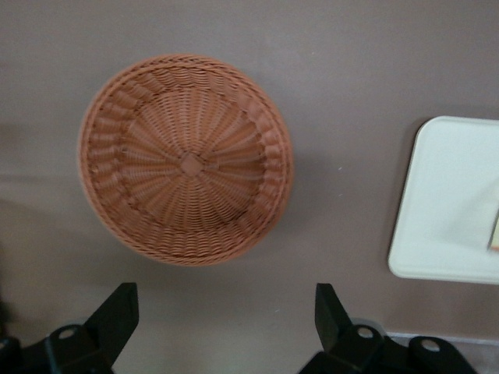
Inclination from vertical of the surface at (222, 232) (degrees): 29
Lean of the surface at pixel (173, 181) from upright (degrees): 86
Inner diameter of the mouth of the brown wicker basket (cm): 27
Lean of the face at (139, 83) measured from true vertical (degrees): 32
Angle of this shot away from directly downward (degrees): 15
